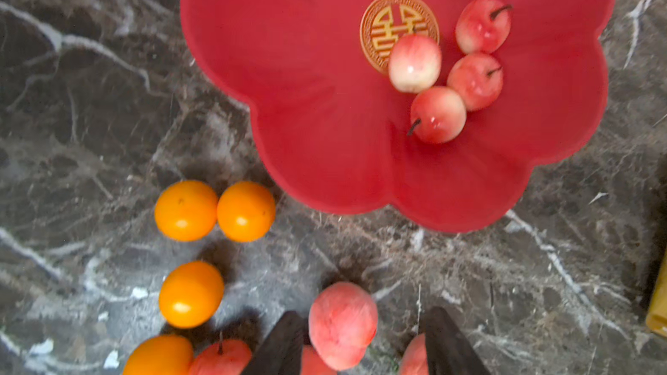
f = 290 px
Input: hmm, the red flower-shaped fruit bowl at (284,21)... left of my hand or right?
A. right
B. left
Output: B.
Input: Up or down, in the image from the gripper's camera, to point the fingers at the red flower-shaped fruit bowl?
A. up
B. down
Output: A.
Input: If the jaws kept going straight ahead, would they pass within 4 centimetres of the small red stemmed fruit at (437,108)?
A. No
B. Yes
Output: A.
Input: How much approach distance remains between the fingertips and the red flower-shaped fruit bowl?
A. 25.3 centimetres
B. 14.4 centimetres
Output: B.
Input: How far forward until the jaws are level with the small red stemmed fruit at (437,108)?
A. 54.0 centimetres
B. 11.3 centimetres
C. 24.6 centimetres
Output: B.
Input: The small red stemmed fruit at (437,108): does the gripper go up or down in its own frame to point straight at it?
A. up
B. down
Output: A.
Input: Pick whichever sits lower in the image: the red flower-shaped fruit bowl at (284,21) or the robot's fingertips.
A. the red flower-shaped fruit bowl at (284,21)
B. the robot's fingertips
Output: B.
